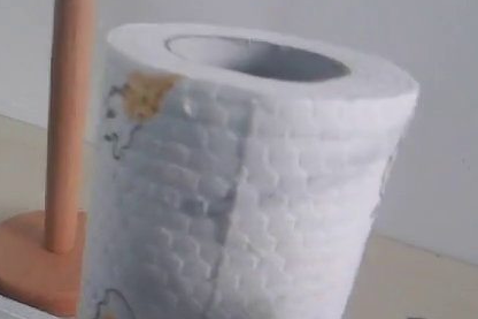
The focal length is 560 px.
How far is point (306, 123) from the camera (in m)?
0.119
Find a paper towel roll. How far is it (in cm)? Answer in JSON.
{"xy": [248, 144], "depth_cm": 12.0}
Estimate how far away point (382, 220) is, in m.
0.585
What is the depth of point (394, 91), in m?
0.133
